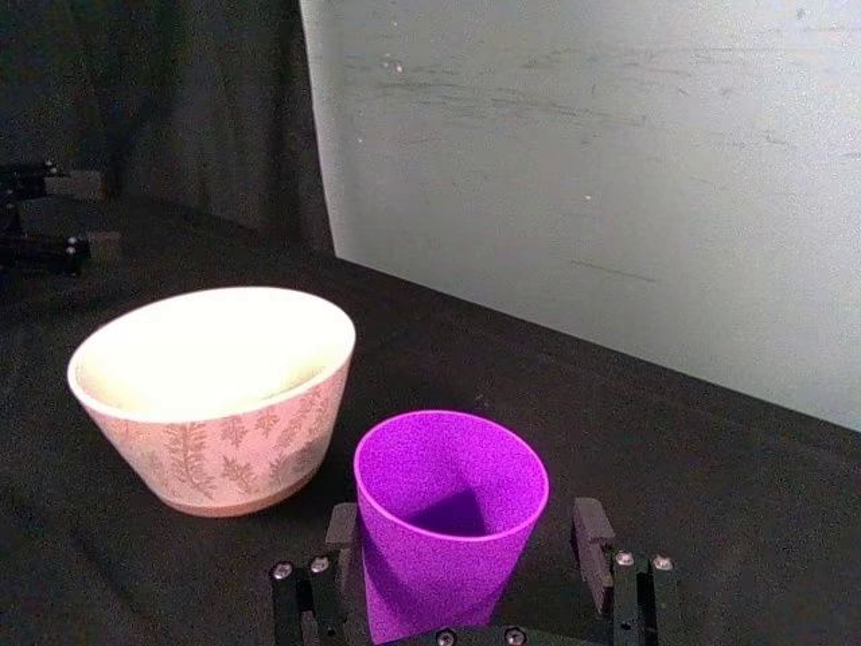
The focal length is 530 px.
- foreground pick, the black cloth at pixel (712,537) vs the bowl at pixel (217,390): The black cloth
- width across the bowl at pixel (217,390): 13.1 centimeters
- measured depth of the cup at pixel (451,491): 16.7 centimeters
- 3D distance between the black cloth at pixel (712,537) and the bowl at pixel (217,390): 29.5 centimeters
